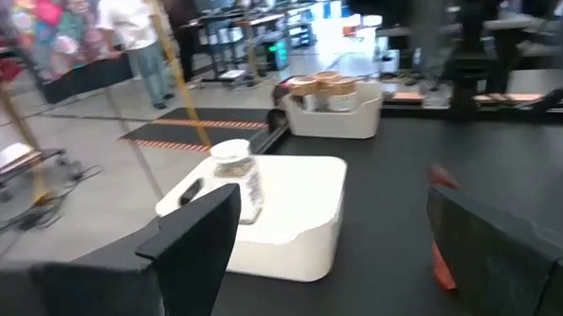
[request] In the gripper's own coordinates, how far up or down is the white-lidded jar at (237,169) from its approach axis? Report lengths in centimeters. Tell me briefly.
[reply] Go 10.1 centimeters down.
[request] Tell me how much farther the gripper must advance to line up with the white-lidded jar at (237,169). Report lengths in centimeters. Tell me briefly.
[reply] I'd say 25.7 centimeters.
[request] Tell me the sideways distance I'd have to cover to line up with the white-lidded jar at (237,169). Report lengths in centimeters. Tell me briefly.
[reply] I'd say 9.7 centimeters left.
